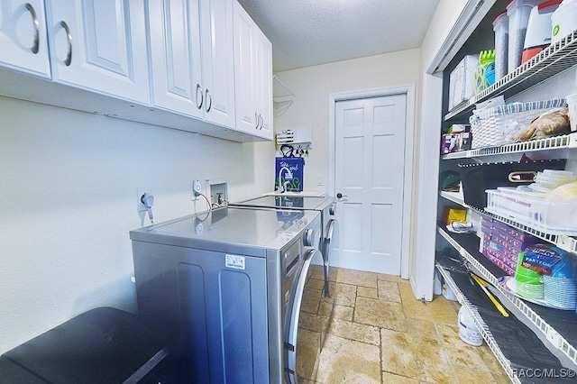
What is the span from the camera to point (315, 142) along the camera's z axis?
8.88ft

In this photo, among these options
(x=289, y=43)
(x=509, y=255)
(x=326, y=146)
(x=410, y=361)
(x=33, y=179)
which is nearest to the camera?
(x=33, y=179)

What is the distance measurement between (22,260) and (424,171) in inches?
98.4

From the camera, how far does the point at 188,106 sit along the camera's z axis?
1.08 meters

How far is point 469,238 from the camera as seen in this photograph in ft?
5.49

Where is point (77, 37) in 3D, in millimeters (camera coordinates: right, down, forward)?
(-633, -465, 668)

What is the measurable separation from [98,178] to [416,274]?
2516 mm

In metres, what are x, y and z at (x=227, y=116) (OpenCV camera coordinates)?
(-0.37, -0.46, 1.37)

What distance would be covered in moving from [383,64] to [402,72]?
0.71 ft

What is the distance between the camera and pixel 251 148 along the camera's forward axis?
2.32 m

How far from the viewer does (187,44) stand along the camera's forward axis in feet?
3.51

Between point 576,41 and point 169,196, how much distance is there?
5.96 ft

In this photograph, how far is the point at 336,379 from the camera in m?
1.31

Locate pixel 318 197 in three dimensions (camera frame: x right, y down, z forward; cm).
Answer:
(32, 6, 232)

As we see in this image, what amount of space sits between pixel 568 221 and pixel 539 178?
0.78 ft

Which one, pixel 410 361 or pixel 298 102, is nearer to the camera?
pixel 410 361

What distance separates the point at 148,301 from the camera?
1.09 meters

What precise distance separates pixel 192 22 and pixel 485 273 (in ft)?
6.46

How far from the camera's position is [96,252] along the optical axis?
1013mm

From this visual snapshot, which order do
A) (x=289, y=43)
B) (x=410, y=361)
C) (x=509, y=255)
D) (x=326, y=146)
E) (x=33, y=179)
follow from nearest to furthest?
1. (x=33, y=179)
2. (x=509, y=255)
3. (x=410, y=361)
4. (x=289, y=43)
5. (x=326, y=146)

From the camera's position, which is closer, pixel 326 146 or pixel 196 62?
pixel 196 62

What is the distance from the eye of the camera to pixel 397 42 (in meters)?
2.15

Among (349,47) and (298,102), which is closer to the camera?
(349,47)
